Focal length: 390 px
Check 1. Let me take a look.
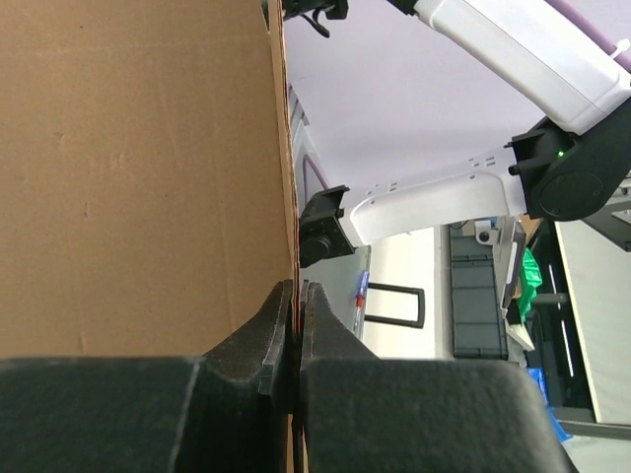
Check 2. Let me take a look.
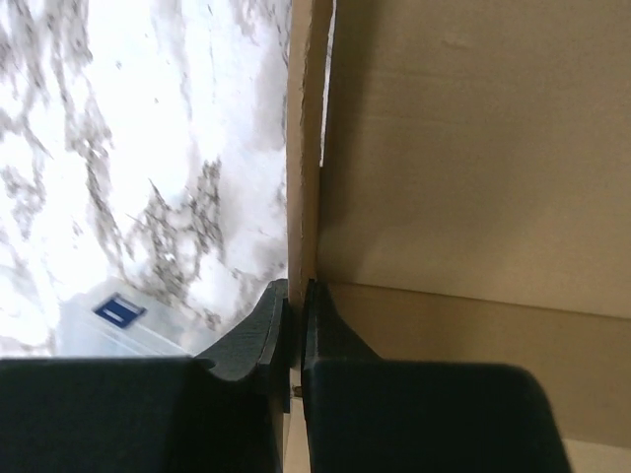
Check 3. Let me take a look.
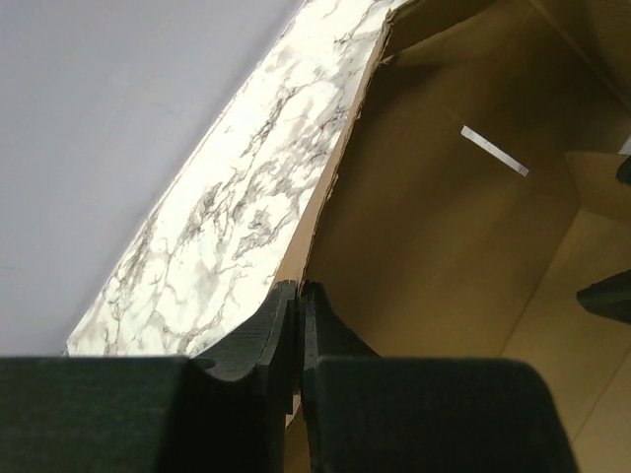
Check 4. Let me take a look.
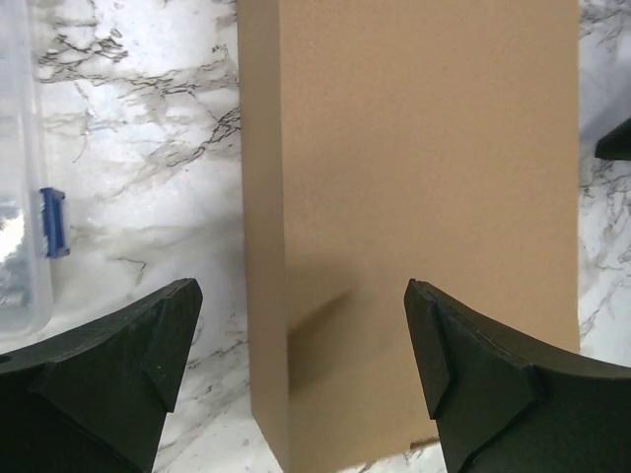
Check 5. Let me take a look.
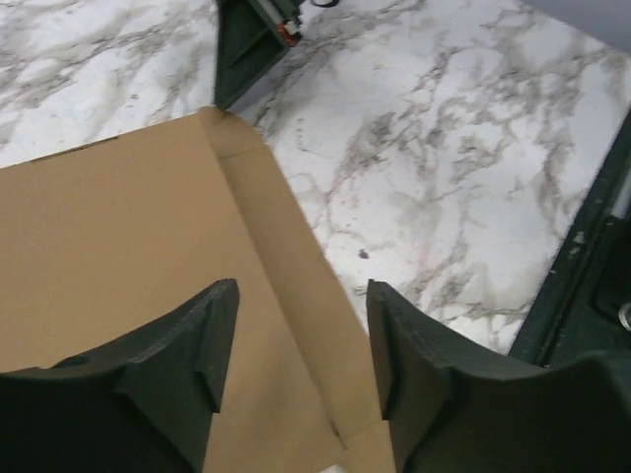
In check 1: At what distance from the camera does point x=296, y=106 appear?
70.4 centimetres
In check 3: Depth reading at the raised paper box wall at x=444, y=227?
21.0 centimetres
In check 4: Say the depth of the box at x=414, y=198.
18.0 centimetres
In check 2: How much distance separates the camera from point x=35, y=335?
39.4 centimetres
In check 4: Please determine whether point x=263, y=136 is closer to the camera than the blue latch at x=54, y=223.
No
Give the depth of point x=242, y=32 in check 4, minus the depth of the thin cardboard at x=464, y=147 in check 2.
5.1 centimetres
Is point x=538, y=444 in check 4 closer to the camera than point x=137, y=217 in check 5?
Yes
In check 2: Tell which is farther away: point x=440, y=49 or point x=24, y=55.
Point x=24, y=55
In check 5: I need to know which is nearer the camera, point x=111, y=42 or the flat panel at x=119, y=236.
The flat panel at x=119, y=236
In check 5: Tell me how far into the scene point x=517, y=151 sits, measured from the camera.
40.3 centimetres
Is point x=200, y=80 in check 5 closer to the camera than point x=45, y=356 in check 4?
No
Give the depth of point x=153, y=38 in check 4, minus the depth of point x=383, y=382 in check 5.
7.3 centimetres
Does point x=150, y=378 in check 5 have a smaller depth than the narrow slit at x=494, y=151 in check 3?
Yes
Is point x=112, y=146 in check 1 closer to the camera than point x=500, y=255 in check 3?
Yes
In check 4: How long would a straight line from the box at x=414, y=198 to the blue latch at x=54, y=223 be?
15.1 centimetres
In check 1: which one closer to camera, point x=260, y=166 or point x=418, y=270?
Point x=260, y=166
